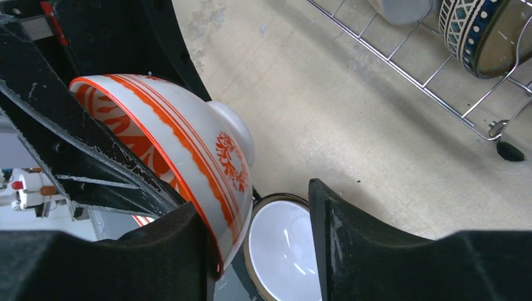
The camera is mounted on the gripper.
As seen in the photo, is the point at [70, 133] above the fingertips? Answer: Yes.
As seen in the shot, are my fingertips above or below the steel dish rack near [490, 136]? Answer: In the shot, the fingertips are below the steel dish rack near [490, 136].
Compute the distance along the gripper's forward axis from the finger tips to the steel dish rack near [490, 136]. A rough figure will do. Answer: Approximately 71 mm.
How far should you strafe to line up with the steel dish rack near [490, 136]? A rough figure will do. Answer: Maybe 185 mm to the right.
